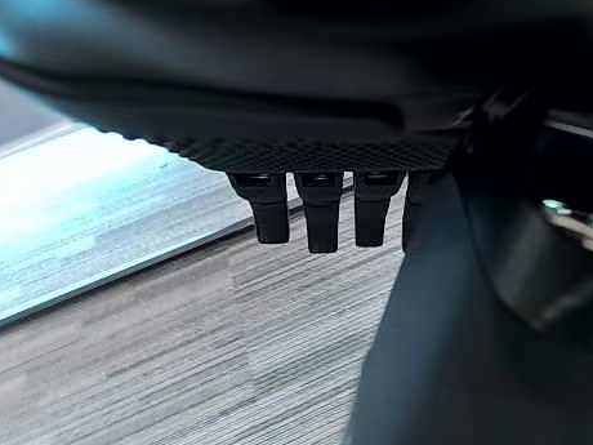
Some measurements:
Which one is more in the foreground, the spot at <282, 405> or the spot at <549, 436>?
Looks like the spot at <549, 436>.

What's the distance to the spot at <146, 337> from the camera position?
30.8 inches.

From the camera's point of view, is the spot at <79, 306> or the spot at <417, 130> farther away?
The spot at <79, 306> is deeper.

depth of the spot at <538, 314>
The camera is 2.2 inches from the spot at <538, 314>.

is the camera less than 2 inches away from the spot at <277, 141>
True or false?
false

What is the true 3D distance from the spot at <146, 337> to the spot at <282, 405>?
I'd say 12.3 inches.

